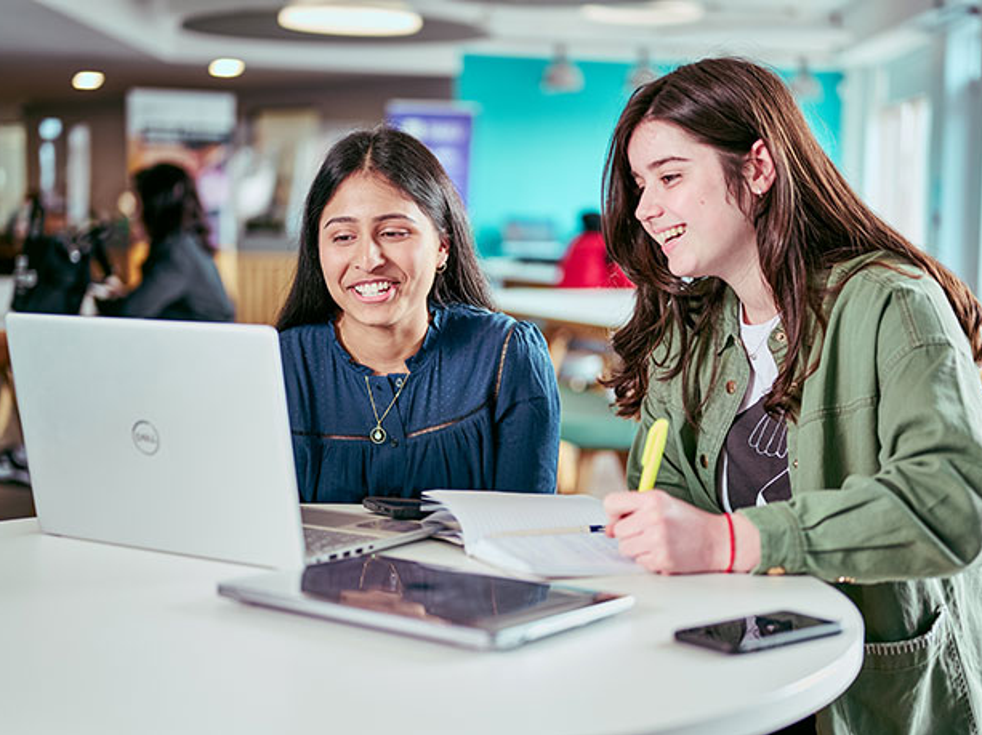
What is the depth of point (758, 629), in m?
1.079
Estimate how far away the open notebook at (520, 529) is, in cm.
142.0
